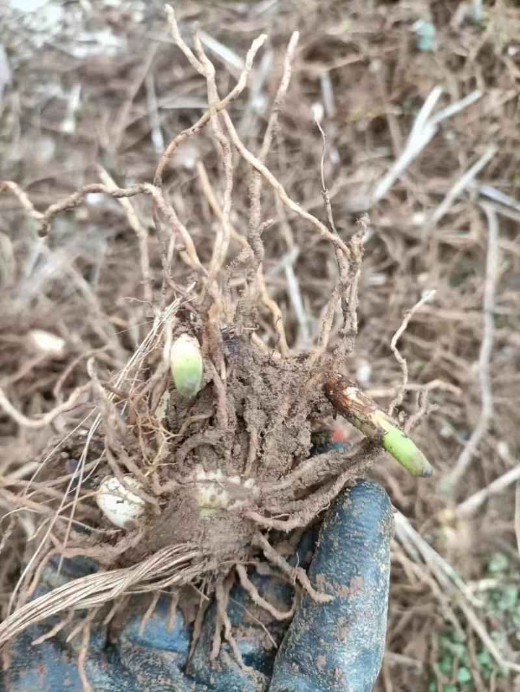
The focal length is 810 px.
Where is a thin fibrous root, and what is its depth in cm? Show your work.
Pixel: (227, 622)
Opposite edges: (218, 583), (246, 672)
Span in the image = √((246 − 218)² + (672 − 583)²) = 93 px
Real span ≈ 2.7 cm
Depth = focal length × real span ÷ span in the image = 810 × 2.7 ÷ 93 = 23.5 cm
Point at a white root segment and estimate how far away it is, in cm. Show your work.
Pixel: (120, 502)
Opposite edges: (107, 478), (133, 526)
Span in the image = √((133 − 107)² + (526 − 478)²) = 55 px
Real span ≈ 1.5 cm
Depth = focal length × real span ÷ span in the image = 810 × 1.5 ÷ 55 = 22.1 cm
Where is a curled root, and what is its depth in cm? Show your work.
Pixel: (290, 570)
Opposite edges: (255, 537), (329, 602)
Span in the image = √((329 − 255)² + (602 − 537)²) = 98 px
Real span ≈ 2.8 cm
Depth = focal length × real span ÷ span in the image = 810 × 2.8 ÷ 98 = 23.1 cm
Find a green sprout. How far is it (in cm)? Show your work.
Pixel: (376, 425)
Opposite edges: (327, 380), (429, 474)
Span in the image = √((429 − 327)² + (474 − 380)²) = 139 px
Real span ≈ 3.7 cm
Depth = focal length × real span ÷ span in the image = 810 × 3.7 ÷ 139 = 21.6 cm
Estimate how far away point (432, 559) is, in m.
0.312
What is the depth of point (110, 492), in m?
0.220
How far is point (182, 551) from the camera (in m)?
0.228
